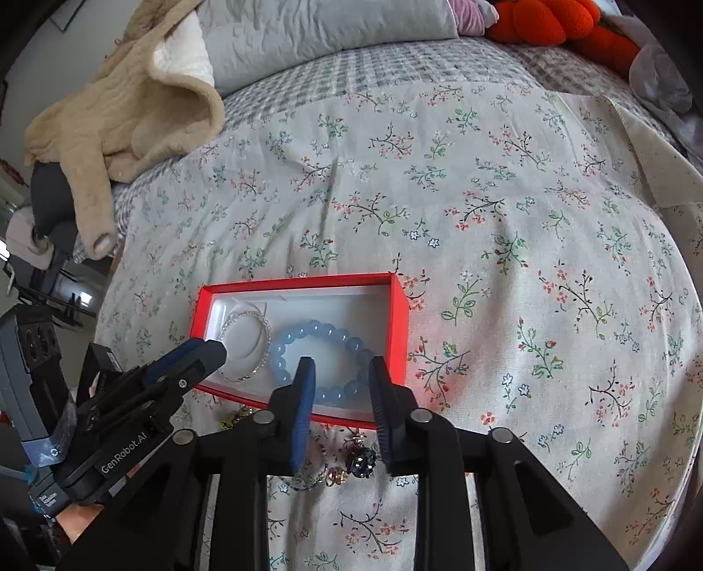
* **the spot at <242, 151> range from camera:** 36.6 cm
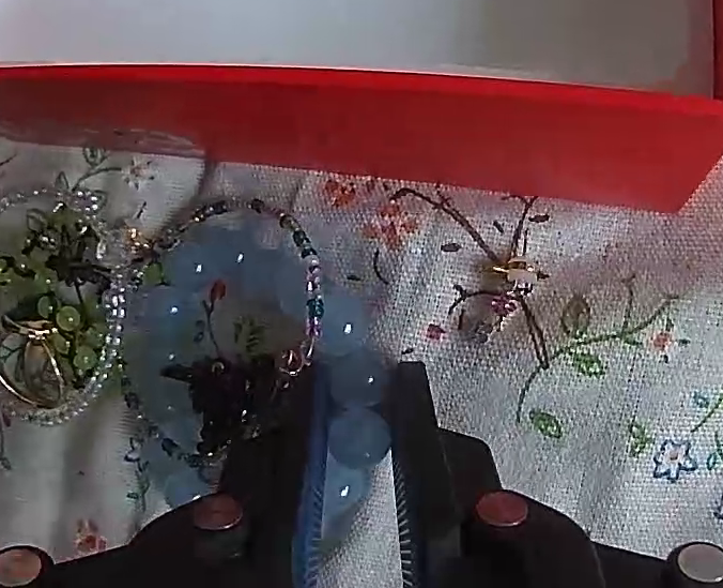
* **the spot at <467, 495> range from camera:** 8.5 cm
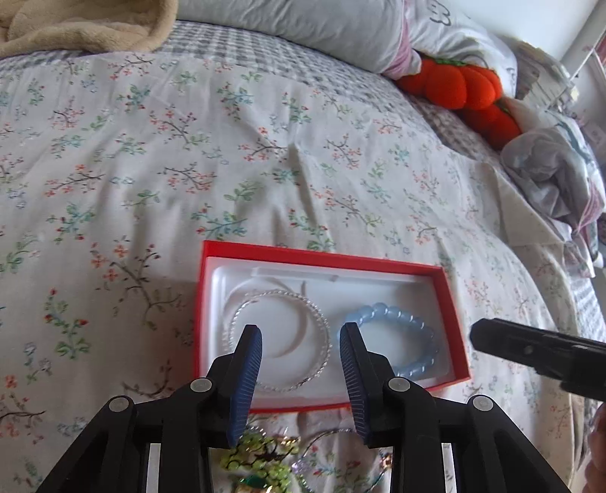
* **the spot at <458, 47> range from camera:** 57.1 cm
